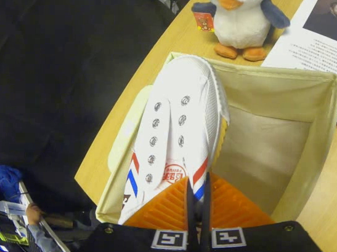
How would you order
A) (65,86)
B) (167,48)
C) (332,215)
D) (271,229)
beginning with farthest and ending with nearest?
(65,86)
(167,48)
(332,215)
(271,229)

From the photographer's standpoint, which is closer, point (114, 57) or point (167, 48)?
point (167, 48)

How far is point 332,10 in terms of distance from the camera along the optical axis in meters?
0.213

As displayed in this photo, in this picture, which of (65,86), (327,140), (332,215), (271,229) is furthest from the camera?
(65,86)

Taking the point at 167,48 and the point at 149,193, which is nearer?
the point at 149,193

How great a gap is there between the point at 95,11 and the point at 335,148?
0.881m

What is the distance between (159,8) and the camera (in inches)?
32.10

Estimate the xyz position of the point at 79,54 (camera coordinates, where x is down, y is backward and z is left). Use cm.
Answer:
(-30.5, -70.8, 36.7)

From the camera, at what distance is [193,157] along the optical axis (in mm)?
134

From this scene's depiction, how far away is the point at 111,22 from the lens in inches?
28.06

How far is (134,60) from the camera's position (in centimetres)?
90.9

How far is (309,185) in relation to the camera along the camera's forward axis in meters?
0.138

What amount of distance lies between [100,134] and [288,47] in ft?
1.560

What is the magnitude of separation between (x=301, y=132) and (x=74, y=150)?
3.090ft

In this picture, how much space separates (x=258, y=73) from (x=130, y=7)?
0.795 m

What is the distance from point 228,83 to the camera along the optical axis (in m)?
0.231

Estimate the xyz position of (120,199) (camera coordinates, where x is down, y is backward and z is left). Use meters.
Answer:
(0.117, -0.258, 0.069)

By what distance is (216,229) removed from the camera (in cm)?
7.5

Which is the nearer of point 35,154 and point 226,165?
point 226,165

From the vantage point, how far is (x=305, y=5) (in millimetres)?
244

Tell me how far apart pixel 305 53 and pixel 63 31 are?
29.97 inches

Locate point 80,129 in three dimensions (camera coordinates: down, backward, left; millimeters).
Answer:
(31, -892, 412)

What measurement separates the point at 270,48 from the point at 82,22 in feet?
2.227
